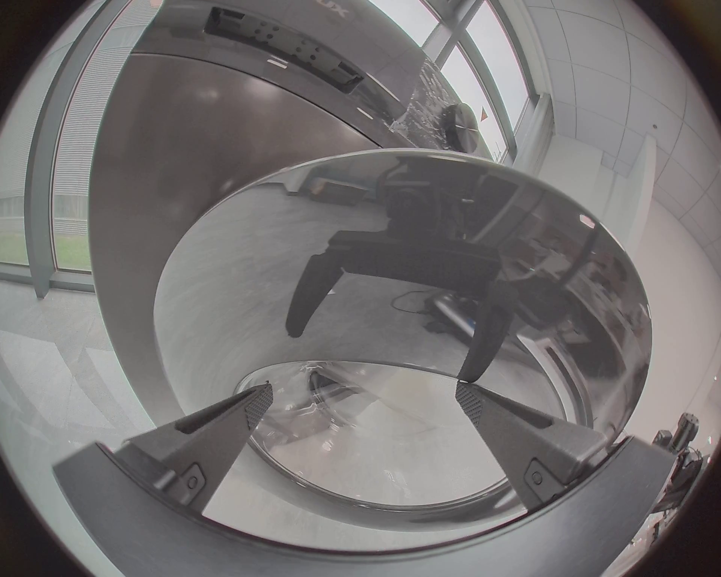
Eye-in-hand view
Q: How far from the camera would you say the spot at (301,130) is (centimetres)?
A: 11 centimetres.
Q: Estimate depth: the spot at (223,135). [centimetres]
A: 9 centimetres.
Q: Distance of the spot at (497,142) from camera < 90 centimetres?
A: No.
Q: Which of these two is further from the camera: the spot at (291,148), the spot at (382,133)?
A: The spot at (382,133).
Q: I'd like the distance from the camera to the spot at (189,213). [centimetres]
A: 10 centimetres.
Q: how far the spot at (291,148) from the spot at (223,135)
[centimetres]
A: 5 centimetres.
